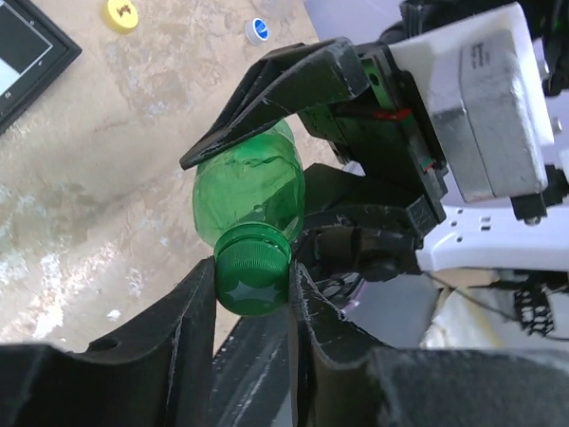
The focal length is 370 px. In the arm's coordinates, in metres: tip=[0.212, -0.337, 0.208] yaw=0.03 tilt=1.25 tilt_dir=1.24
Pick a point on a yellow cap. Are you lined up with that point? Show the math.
Yellow cap: at (120, 14)
Going straight down, the gripper lands at: (68, 280)
Gap right in the picture ≈ 0.009 m
Gap up in the picture ≈ 0.234 m
Picture right, in the arm's axes = (cos(yaw), sin(yaw)) = (cos(0.03), sin(0.03)) = (1.000, 0.030)
Picture up, in the arm's axes = (-sin(yaw), cos(yaw)) = (-0.030, 1.000)
Move = gap right × picture right + gap up × picture up = 0.009 × (1.000, 0.030) + 0.234 × (-0.030, 1.000) = (0.002, 0.234) m
New position = tip + move = (0.212, -0.337) + (0.002, 0.234) = (0.214, -0.103) m
Length of the move = √(0.002² + 0.234²) = 0.234 m
Lined up (within 0.02 m)? 0.234 ≥ 0.02, so no
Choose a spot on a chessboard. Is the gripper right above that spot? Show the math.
Chessboard: at (15, 50)
Going straight down, the gripper lands at: (68, 280)
Gap right in the picture ≈ -0.062 m
Gap up in the picture ≈ 0.153 m
Picture right, in the arm's axes = (cos(yaw), sin(yaw)) = (cos(0.03), sin(0.03)) = (1.000, 0.030)
Picture up, in the arm's axes = (-sin(yaw), cos(yaw)) = (-0.030, 1.000)
Move = gap right × picture right + gap up × picture up = -0.062 × (1.000, 0.030) + 0.153 × (-0.030, 1.000) = (-0.067, 0.151) m
New position = tip + move = (0.212, -0.337) + (-0.067, 0.151) = (0.145, -0.186) m
Length of the move = √((-0.067)² + 0.151²) = 0.165 m
Lined up (within 0.02 m)? 0.165 ≥ 0.02, so no
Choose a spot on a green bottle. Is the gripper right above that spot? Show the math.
Green bottle: at (249, 188)
Going straight down, the gripper lands at: (68, 280)
Gap right in the picture ≈ 0.013 m
Gap up in the picture ≈ 0.038 m
Picture right, in the arm's axes = (cos(yaw), sin(yaw)) = (cos(0.03), sin(0.03)) = (1.000, 0.030)
Picture up, in the arm's axes = (-sin(yaw), cos(yaw)) = (-0.030, 1.000)
Move = gap right × picture right + gap up × picture up = 0.013 × (1.000, 0.030) + 0.038 × (-0.030, 1.000) = (0.012, 0.038) m
New position = tip + move = (0.212, -0.337) + (0.012, 0.038) = (0.224, -0.299) m
Length of the move = √(0.012² + 0.038²) = 0.040 m
Lined up (within 0.02 m)? 0.040 ≥ 0.02, so no
